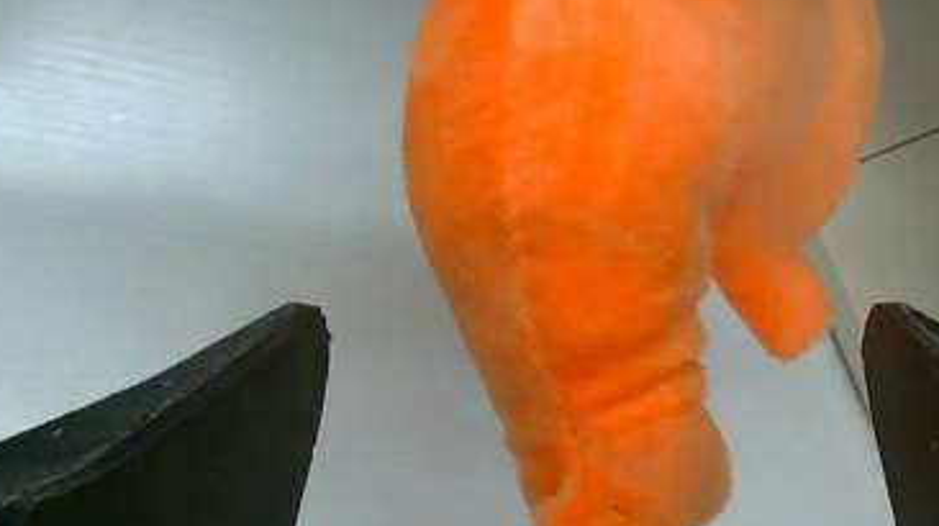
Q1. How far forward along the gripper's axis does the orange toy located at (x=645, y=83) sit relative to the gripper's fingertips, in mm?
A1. Around 17 millimeters forward.

